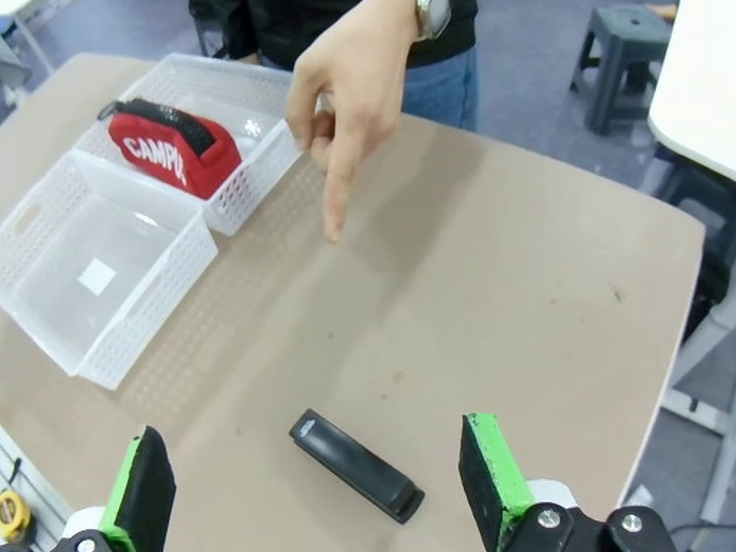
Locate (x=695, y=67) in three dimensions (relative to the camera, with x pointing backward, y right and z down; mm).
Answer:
(-631, 492, -323)

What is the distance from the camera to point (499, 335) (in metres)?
0.459

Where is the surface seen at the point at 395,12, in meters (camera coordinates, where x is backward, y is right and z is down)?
(-0.340, 0.020, -0.190)

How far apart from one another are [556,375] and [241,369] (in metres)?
0.291

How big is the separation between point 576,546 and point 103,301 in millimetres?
578

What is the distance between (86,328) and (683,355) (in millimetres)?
1145

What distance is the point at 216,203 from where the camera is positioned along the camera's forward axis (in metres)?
0.512

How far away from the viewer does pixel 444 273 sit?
502mm

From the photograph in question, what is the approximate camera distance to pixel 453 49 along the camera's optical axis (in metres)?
0.685

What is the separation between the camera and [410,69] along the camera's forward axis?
2.271 ft

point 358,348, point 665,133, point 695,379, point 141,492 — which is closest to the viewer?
point 141,492

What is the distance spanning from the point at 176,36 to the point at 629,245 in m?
2.824

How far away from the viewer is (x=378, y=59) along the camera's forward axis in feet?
1.095

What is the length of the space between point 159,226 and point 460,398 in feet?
1.330

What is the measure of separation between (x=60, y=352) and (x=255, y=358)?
0.696ft

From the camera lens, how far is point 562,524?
3.63 inches

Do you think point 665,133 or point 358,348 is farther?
point 665,133

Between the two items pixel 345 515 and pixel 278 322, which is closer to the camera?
pixel 345 515

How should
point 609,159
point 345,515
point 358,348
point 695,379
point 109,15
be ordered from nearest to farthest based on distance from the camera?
1. point 345,515
2. point 358,348
3. point 695,379
4. point 609,159
5. point 109,15

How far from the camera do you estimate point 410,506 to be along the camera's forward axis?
37.4 cm

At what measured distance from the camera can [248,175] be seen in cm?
53.9

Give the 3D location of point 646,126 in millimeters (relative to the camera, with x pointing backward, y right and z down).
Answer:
(-1767, 1080, -598)

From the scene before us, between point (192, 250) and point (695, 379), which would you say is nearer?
point (192, 250)
